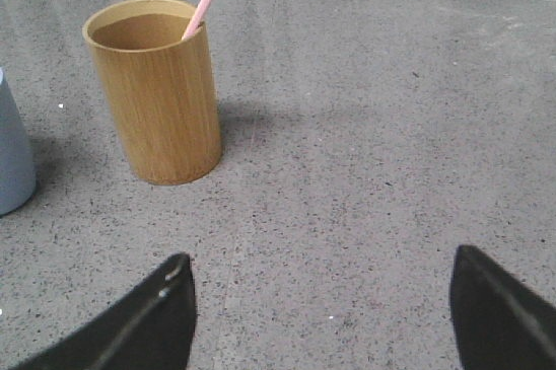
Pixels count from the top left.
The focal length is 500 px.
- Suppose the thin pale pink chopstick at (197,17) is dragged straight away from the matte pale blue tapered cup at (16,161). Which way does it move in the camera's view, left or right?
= right
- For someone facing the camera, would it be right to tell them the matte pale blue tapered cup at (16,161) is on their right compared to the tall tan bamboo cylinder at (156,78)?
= yes
